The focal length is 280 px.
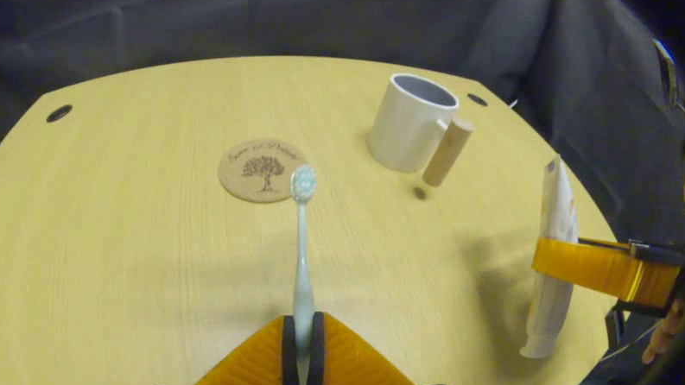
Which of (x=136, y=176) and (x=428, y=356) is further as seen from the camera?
(x=136, y=176)

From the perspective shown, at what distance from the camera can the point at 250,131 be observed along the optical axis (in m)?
0.333

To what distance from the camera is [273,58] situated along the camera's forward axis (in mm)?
546

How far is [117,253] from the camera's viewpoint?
0.179 m

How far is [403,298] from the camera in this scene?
0.718 ft

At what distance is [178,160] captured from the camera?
0.272 m

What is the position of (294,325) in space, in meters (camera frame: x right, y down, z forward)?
(-0.023, 0.078, 0.126)

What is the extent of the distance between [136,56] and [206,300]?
0.734 metres

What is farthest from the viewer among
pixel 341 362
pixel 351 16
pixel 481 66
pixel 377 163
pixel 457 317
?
pixel 481 66

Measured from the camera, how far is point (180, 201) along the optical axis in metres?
0.235

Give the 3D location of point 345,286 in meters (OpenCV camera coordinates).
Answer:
(0.004, 0.087, 0.216)

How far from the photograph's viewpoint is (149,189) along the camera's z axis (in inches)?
9.26

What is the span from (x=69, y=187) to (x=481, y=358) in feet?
1.616

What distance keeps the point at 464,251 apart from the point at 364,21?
2.244 feet

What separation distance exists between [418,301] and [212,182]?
0.781 ft

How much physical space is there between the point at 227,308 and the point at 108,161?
10.17 inches

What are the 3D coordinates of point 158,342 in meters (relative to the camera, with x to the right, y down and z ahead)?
(-0.132, 0.125, 0.141)

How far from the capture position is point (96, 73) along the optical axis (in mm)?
464

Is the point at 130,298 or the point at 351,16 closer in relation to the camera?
the point at 130,298

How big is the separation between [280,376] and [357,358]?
34 millimetres

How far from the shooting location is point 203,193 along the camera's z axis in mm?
248

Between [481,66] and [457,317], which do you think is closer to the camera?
[457,317]

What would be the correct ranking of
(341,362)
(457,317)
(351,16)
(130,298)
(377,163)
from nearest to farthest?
1. (341,362)
2. (130,298)
3. (457,317)
4. (377,163)
5. (351,16)
